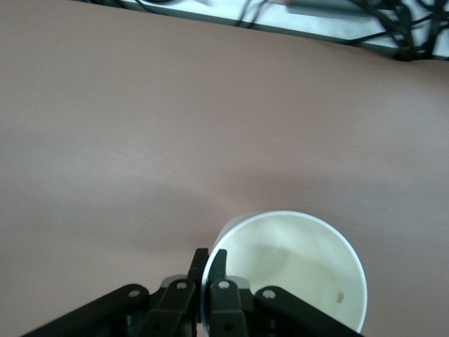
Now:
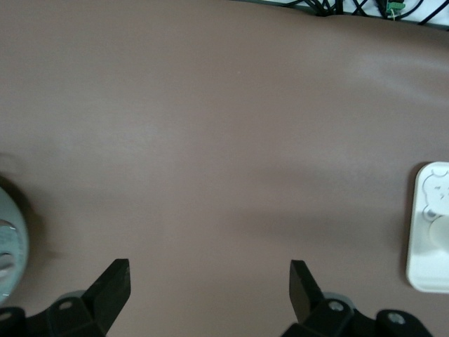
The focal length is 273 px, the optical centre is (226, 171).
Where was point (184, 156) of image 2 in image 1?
[186, 265]
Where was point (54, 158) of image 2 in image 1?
out of view
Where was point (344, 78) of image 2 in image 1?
[438, 155]
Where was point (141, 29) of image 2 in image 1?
[132, 69]
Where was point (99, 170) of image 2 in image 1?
[50, 281]
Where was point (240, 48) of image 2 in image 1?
[280, 103]
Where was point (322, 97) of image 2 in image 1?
[403, 181]
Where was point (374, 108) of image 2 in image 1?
out of view
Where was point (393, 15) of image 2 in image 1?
out of view
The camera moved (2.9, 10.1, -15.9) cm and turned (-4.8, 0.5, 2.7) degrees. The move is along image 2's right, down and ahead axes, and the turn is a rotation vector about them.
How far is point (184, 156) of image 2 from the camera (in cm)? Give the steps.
Match in image 1: (186, 265)
Lens distortion: small
Without the rotation = (186, 265) rotated by (4.8, -0.5, -2.7) degrees = (188, 242)
Disparity in y = 242 - 156 = 86 px
Pixels from centre = 242 - 171 = 71 px
Depth = (focal length · move down - pixels from centre · move ahead) / disparity = (273 · 10.1 - 71 · (-15.9)) / 86 = (2757.3 - (-1128.9)) / 86 = 3886.2 / 86 = 45.2 cm
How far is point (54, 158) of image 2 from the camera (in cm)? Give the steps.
Match in image 1: out of view, so can't triangulate
Depth by eye ≈ 44.8 cm
